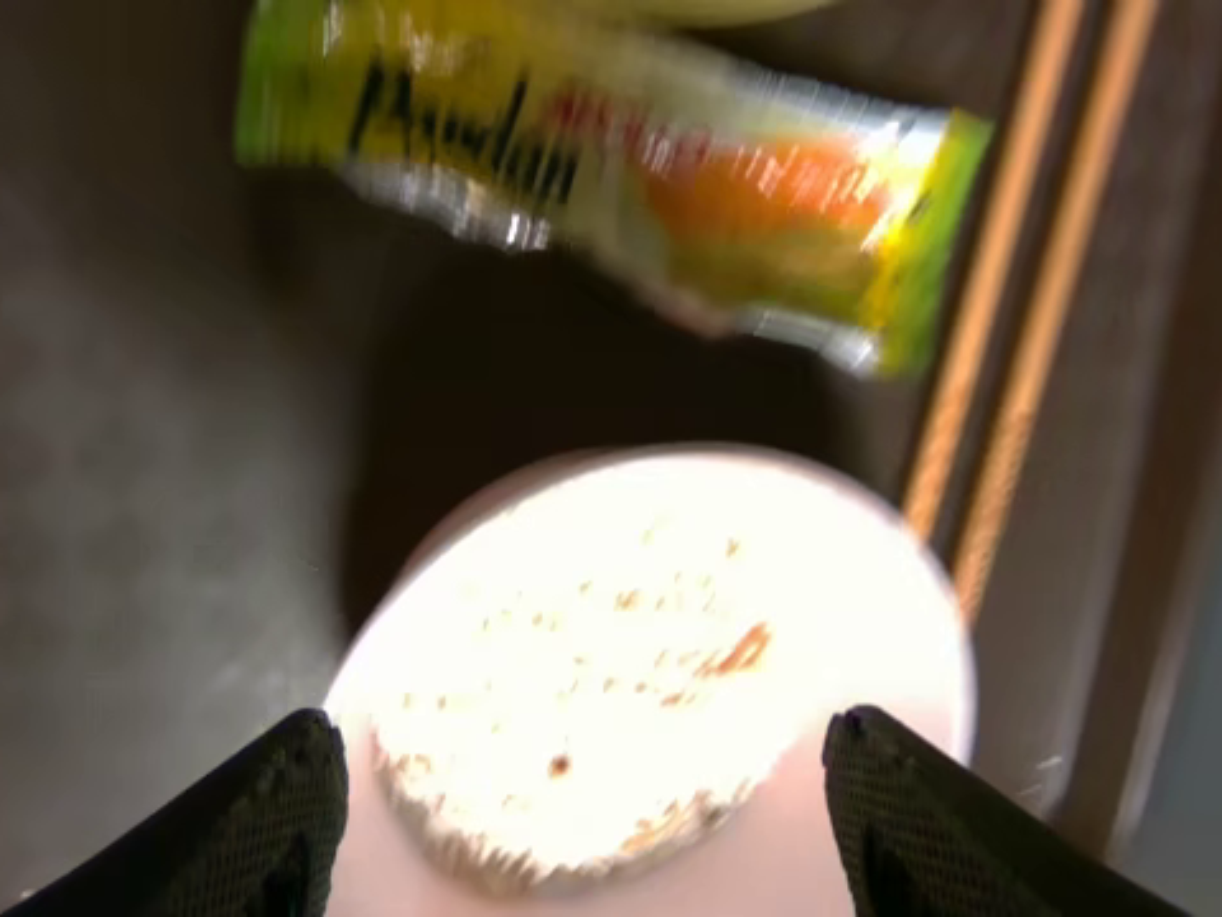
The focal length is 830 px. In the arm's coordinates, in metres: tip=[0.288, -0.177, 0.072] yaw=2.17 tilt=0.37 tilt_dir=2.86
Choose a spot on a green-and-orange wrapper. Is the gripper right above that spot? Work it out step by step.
Green-and-orange wrapper: at (599, 154)
Where the gripper would land: (473, 559)
Gap right in the image ≈ 0.025 m
Gap up in the image ≈ 0.076 m
Image right, in the arm's axes = (cos(yaw), sin(yaw)) = (cos(2.17), sin(2.17)) = (-0.564, 0.826)
Image up, in the arm's axes = (-sin(yaw), cos(yaw)) = (-0.826, -0.564)
Move = gap right × image right + gap up × image up = 0.025 × (-0.564, 0.826) + 0.076 × (-0.826, -0.564) = (-0.077, -0.022) m
Goal = tip + move = (0.288, -0.177) + (-0.077, -0.022) = (0.211, -0.199) m
Distance to move = √((-0.077)² + (-0.022)²) = 0.080 m
Lined up (within 0.02 m)? 0.080 ≥ 0.02, so no
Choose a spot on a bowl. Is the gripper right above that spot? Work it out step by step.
Bowl: at (650, 668)
Where the gripper would land: (473, 559)
Gap right in the image ≈ 0.037 m
Gap up in the image ≈ -0.028 m
Image right, in the arm's axes = (cos(yaw), sin(yaw)) = (cos(2.17), sin(2.17)) = (-0.564, 0.826)
Image up, in the arm's axes = (-sin(yaw), cos(yaw)) = (-0.826, -0.564)
Move = gap right × image right + gap up × image up = 0.037 × (-0.564, 0.826) + (-0.028) × (-0.826, -0.564) = (0.002, 0.046) m
Goal = tip + move = (0.288, -0.177) + (0.002, 0.046) = (0.290, -0.131) m
Distance to move = √(0.002² + 0.046²) = 0.046 m
Lined up (within 0.02 m)? 0.046 ≥ 0.02, so no
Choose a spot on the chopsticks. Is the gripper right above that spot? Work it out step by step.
Chopsticks: at (1032, 306)
Where the gripper would land: (473, 559)
Gap right in the image ≈ 0.133 m
Gap up in the image ≈ 0.047 m
Image right, in the arm's axes = (cos(yaw), sin(yaw)) = (cos(2.17), sin(2.17)) = (-0.564, 0.826)
Image up, in the arm's axes = (-sin(yaw), cos(yaw)) = (-0.826, -0.564)
Move = gap right × image right + gap up × image up = 0.133 × (-0.564, 0.826) + 0.047 × (-0.826, -0.564) = (-0.114, 0.083) m
Goal = tip + move = (0.288, -0.177) + (-0.114, 0.083) = (0.174, -0.094) m
Distance to move = √((-0.114)² + 0.083²) = 0.141 m
Lined up (within 0.02 m)? 0.141 ≥ 0.02, so no
